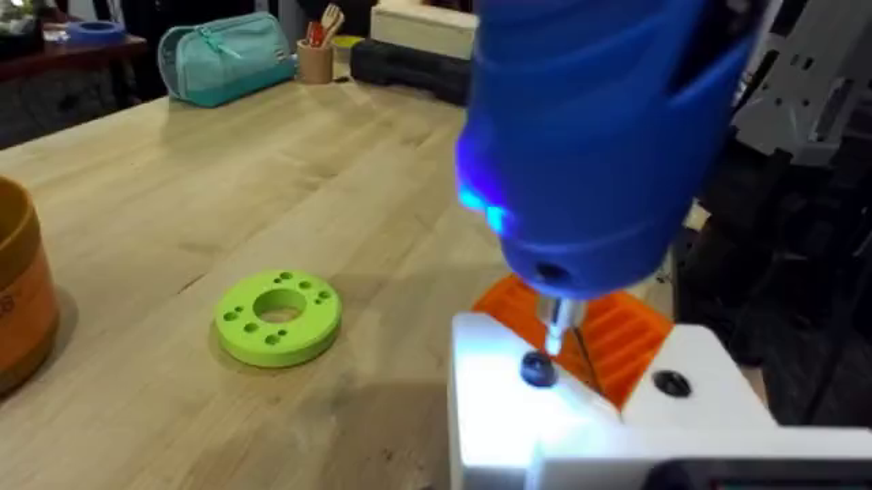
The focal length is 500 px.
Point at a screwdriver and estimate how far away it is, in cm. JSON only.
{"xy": [598, 123], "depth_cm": 9.4}
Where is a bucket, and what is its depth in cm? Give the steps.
Location: (21, 306)
Edges: (29, 196), (29, 377)
Apparent size = 377 - 196 = 181 px
Physical size ≈ 11.2 cm
Distance from the camera = focal length · physical size / apparent size = 500 · 11.2 / 181 = 30.9 cm
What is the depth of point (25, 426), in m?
0.285
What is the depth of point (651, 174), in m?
0.101
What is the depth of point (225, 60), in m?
0.680
